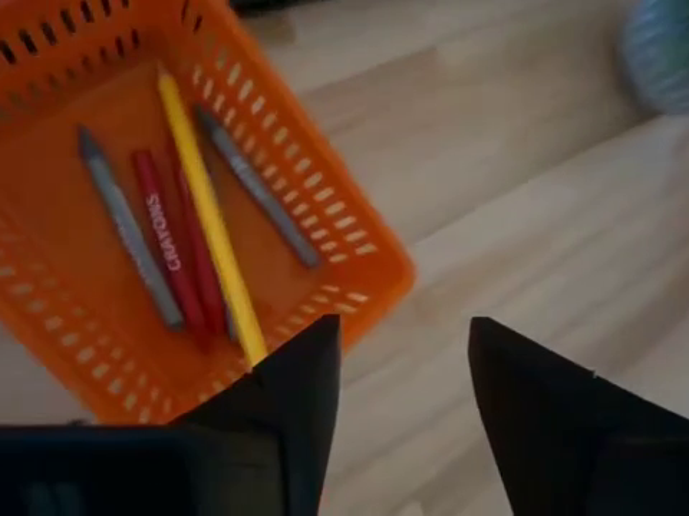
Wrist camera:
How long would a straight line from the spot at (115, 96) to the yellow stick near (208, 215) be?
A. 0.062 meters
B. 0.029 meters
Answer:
A. 0.062 meters
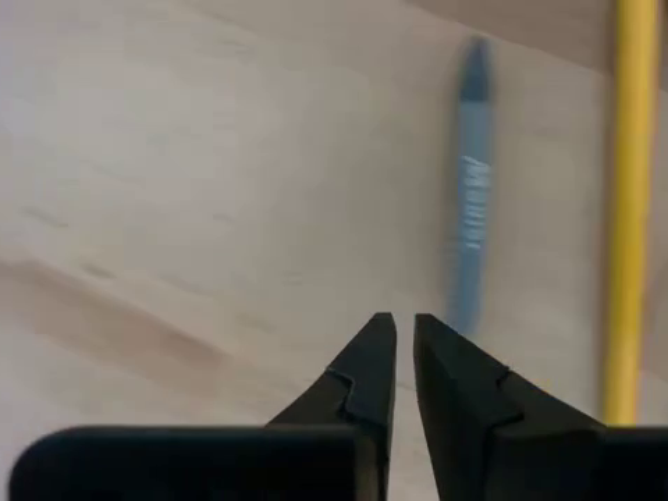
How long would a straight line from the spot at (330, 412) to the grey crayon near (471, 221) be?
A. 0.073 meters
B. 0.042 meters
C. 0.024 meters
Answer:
A. 0.073 meters
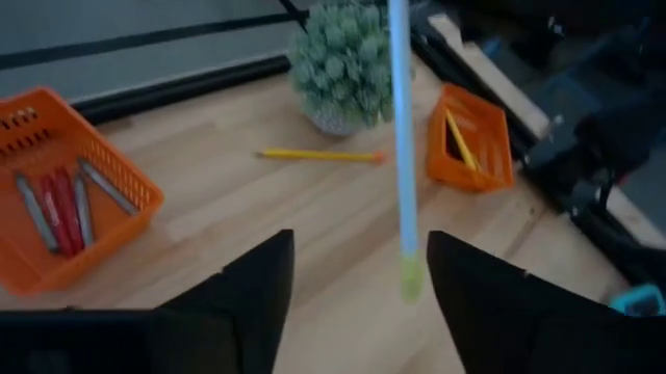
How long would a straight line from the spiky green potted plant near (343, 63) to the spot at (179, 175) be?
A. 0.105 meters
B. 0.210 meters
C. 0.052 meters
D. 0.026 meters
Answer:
B. 0.210 meters
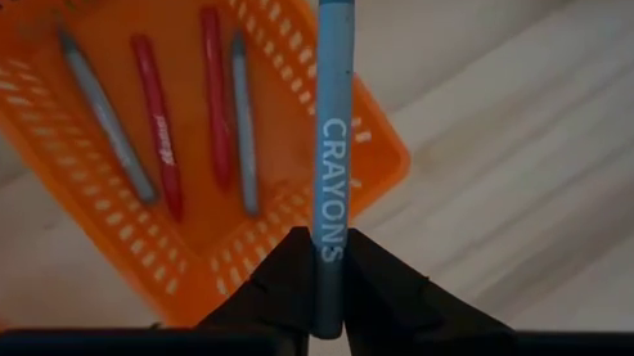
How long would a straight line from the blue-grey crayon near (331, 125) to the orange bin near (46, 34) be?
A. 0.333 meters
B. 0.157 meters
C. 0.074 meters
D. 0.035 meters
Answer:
B. 0.157 meters
